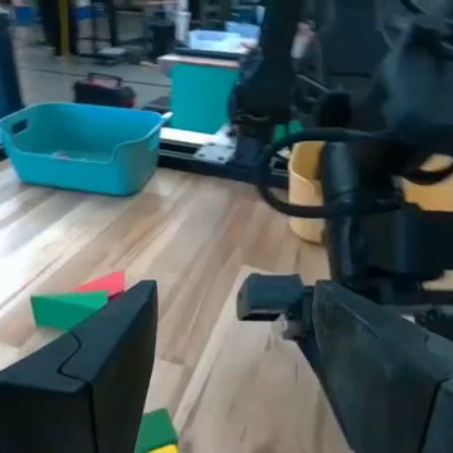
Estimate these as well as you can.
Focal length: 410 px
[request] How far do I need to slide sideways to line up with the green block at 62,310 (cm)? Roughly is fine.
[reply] left 12 centimetres
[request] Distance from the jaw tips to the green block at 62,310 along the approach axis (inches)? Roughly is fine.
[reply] about 7 inches
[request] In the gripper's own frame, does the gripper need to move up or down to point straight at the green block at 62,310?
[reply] down
